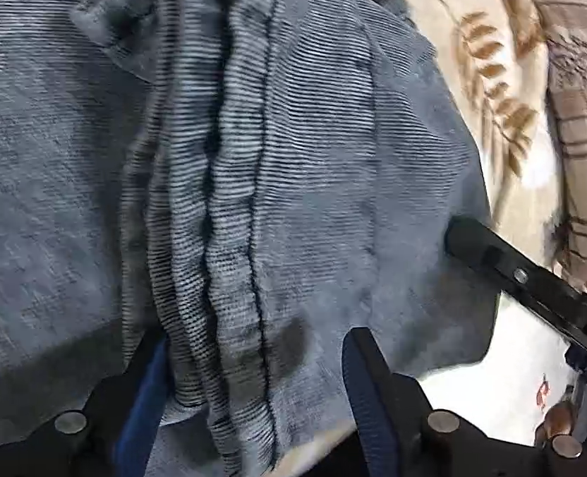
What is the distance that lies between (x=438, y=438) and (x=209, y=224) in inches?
2.85

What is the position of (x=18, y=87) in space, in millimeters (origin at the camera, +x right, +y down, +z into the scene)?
(-73, -41, 95)

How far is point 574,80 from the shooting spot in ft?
1.193

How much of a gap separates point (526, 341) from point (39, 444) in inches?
61.20

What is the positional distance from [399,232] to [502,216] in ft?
0.565

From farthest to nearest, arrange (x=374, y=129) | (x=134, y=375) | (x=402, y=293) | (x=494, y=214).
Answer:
(x=494, y=214), (x=402, y=293), (x=374, y=129), (x=134, y=375)

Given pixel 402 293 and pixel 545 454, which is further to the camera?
pixel 402 293

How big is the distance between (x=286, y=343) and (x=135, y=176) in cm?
6.5

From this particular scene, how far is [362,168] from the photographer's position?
145 mm

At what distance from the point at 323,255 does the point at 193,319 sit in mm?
48

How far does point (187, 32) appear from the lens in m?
0.093

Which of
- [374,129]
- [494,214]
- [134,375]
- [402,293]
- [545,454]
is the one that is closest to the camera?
[545,454]

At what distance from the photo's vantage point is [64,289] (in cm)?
10.5

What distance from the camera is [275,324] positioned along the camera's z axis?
12.3 cm

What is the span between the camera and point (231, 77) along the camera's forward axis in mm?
99

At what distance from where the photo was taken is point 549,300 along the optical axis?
15.7cm

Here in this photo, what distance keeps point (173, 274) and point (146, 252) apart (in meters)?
0.012

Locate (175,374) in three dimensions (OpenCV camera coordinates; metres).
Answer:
(-0.032, 0.037, 0.112)

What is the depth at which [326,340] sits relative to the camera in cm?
14.5

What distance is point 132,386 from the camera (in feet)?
0.290

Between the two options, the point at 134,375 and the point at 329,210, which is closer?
the point at 134,375

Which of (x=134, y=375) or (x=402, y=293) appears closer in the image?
(x=134, y=375)

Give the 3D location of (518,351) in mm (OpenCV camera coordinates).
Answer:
(747, 373, 1271)
